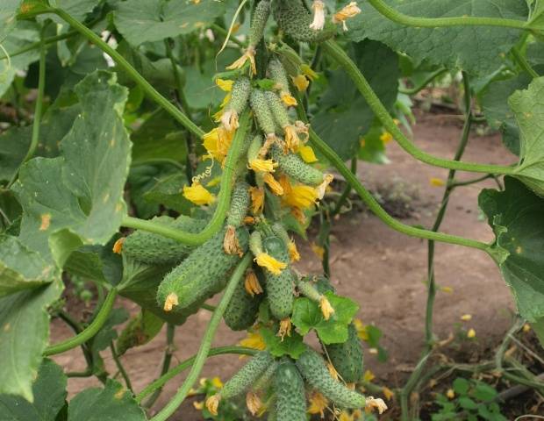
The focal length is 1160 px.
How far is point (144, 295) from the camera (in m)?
1.111
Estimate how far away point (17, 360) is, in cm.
83.4
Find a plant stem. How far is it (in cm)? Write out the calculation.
Position in the image: (394, 128)
Endpoints: (322, 44), (511, 174)
Span in pixels = √((511 - 322)² + (174 - 44)²) = 229 px
True span ≈ 20.5 cm
Distance = focal length · true span / span in pixels = 1160 · 20.5 / 229 = 103.8 cm
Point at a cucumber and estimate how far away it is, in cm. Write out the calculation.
Position in the image: (200, 274)
Endpoints: (161, 305), (246, 231)
Span in pixels = √((246 - 161)² + (305 - 231)²) = 113 px
True span ≈ 9.4 cm
Distance = focal length · true span / span in pixels = 1160 · 9.4 / 113 = 96.5 cm
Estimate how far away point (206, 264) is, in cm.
96.5
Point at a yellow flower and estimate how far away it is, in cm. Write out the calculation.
Position in the image: (270, 263)
Endpoints: (255, 257), (282, 269)
Span in pixels = √((282 - 255)² + (269 - 257)²) = 30 px
True span ≈ 2.4 cm
Distance = focal length · true span / span in pixels = 1160 · 2.4 / 30 = 92.8 cm
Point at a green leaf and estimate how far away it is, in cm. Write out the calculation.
Position in the image: (80, 174)
Endpoints: (46, 255), (113, 74)
Span in pixels = √((113 - 46)² + (255 - 74)²) = 193 px
True span ≈ 15.3 cm
Distance = focal length · true span / span in pixels = 1160 · 15.3 / 193 = 92.0 cm
